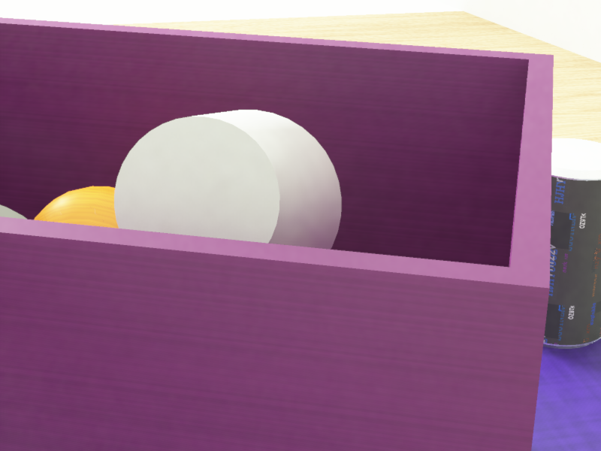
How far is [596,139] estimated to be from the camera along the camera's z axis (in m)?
3.777

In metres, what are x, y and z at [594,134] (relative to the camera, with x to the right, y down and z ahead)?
(0.953, -0.293, 3.818)

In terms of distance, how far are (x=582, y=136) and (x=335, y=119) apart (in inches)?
131.36

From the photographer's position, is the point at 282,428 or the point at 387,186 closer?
the point at 282,428

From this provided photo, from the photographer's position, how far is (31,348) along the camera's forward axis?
0.383 metres

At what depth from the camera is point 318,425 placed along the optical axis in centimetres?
37.2

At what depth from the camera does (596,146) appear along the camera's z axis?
2.442 ft

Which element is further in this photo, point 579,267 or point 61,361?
point 579,267

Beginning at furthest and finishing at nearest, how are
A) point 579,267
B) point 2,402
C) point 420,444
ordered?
point 579,267 > point 2,402 > point 420,444

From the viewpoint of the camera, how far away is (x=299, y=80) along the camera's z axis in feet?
1.939

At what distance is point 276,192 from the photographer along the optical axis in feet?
1.367

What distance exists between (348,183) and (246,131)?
19.2 cm

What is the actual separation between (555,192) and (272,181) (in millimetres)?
337

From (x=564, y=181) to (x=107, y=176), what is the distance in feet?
0.893

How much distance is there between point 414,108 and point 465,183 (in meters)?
0.046

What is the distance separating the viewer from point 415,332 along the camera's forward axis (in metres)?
0.352

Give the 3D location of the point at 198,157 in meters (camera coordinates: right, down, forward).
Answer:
(-0.036, -0.024, 0.420)

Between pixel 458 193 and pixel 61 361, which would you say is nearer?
pixel 61 361

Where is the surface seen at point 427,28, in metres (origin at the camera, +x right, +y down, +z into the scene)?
(0.544, -0.845, 5.069)

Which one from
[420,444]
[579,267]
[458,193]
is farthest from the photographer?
[579,267]

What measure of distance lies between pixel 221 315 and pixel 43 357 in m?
0.064

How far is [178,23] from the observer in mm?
5079

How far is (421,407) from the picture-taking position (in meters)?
0.362
